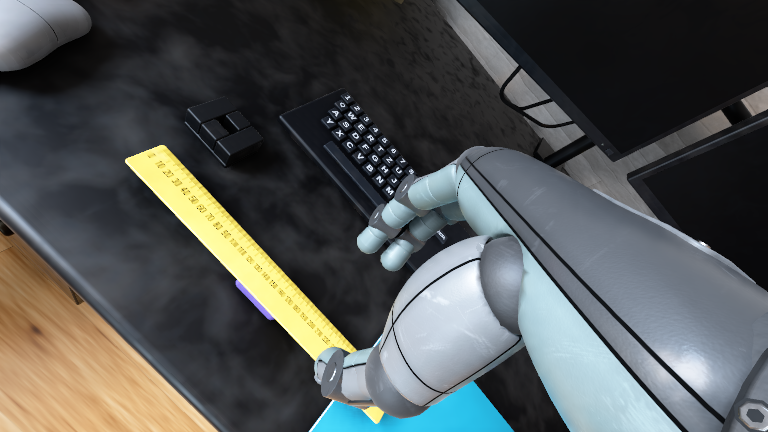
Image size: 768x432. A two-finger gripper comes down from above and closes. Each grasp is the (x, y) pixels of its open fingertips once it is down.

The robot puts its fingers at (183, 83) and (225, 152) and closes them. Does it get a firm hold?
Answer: No

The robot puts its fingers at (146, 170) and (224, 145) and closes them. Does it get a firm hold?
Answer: No

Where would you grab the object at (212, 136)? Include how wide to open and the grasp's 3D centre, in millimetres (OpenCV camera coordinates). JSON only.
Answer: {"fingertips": [[200, 166], [261, 132]], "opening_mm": 83, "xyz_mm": [-159, -72, 349]}

